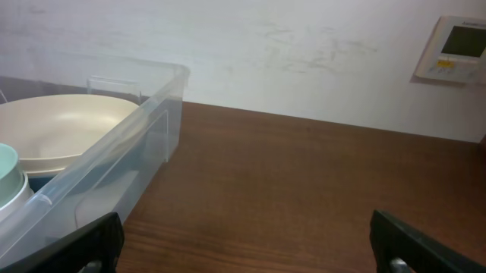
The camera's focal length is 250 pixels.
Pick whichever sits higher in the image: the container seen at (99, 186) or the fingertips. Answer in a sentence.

In the image, the container seen at (99, 186) appears higher than the fingertips.

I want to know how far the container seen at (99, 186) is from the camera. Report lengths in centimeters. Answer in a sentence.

It's roughly 21.0 centimetres from the lens.

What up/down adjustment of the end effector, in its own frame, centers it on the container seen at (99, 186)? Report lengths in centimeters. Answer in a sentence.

Shift 5.6 centimetres down.

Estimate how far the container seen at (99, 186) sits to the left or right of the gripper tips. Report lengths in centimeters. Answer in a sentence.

It comes to 12.2 centimetres to the left.

